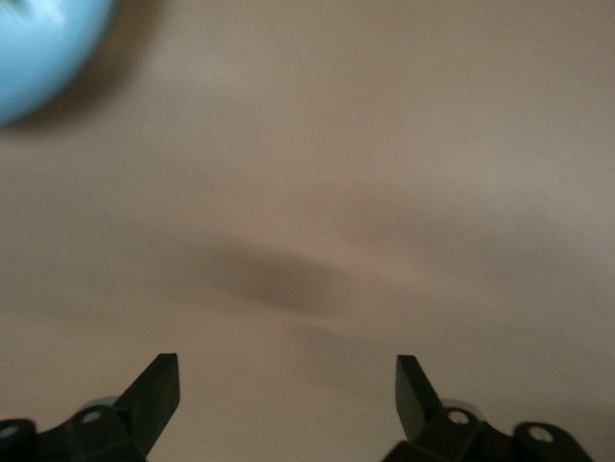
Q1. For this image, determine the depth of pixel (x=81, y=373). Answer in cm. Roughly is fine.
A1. 24cm.

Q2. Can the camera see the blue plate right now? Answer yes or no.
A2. Yes.

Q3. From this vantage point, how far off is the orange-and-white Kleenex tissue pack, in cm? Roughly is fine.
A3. Not found.

